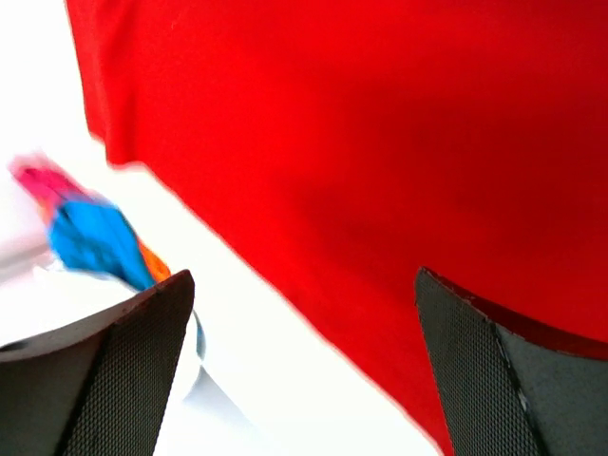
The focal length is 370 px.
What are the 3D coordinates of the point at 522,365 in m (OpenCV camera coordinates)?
(0.044, 0.027, 0.075)

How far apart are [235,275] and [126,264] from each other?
155 millimetres

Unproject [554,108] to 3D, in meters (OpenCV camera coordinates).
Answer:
(0.082, -0.041, 0.122)

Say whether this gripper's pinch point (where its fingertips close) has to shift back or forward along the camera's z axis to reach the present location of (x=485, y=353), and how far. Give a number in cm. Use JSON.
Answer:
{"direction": "back", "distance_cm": 6.0}

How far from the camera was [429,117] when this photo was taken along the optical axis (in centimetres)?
15.0

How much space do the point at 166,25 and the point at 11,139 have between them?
1.414 ft

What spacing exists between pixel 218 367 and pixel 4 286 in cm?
37.8

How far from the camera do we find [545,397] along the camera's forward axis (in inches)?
2.66

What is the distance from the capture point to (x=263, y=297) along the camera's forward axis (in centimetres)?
29.8

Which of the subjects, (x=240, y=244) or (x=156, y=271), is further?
(x=156, y=271)

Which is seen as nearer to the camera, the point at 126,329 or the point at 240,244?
the point at 126,329

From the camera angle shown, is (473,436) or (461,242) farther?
(461,242)

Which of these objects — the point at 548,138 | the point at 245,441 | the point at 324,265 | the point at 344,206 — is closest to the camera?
the point at 548,138

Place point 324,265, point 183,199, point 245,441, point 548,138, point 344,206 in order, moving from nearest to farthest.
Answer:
point 548,138 < point 344,206 < point 324,265 < point 183,199 < point 245,441

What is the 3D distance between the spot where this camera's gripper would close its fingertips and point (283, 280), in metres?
0.118

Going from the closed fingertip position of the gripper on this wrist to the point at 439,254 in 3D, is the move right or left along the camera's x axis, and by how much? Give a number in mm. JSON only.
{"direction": "right", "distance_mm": 63}

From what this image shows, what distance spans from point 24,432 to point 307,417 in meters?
0.301

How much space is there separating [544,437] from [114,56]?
0.333 meters

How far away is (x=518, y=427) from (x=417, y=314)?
120mm

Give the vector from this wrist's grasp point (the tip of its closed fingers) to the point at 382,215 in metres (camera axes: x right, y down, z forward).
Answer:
(0.039, -0.026, 0.036)

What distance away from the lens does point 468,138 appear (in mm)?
144

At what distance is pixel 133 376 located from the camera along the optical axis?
0.097 meters

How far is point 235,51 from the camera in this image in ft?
0.677

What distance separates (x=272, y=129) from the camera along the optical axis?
21.2 cm

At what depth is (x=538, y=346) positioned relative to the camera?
7.2 cm

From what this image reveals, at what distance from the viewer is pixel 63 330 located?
0.087 metres

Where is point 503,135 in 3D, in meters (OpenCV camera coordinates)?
(0.072, -0.035, 0.135)
